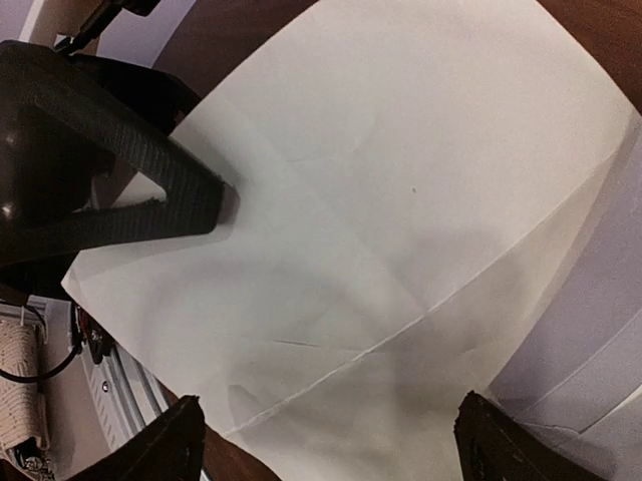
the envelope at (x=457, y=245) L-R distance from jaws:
Right 4.0 centimeters
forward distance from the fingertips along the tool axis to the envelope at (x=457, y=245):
3.1 centimeters
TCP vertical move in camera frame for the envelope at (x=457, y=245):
Up
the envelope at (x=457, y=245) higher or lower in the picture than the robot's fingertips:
Higher
